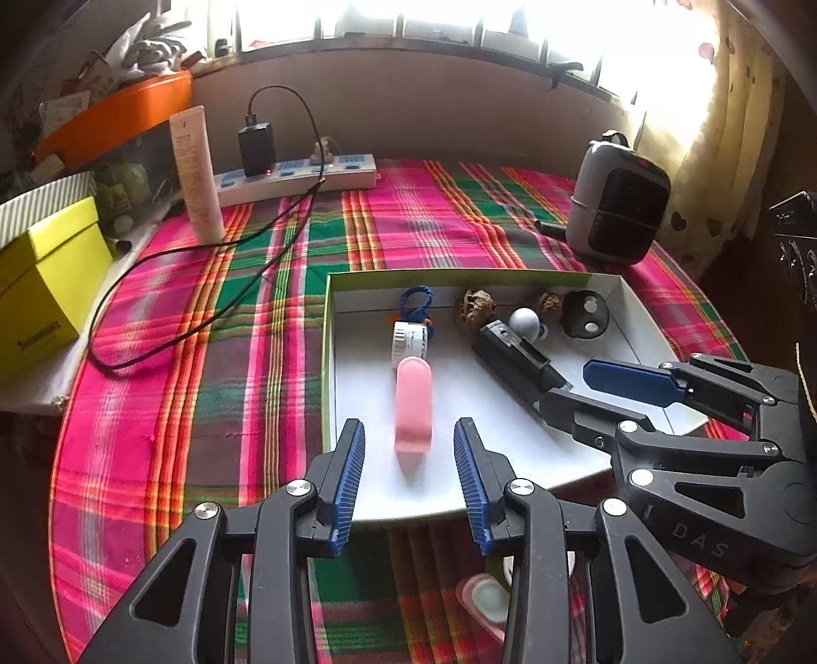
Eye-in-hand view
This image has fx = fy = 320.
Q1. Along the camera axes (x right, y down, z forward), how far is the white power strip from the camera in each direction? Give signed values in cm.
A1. (-7.0, -21.2, 33.4)

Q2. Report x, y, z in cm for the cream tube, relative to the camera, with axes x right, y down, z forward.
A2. (-19.5, -19.3, 17.7)

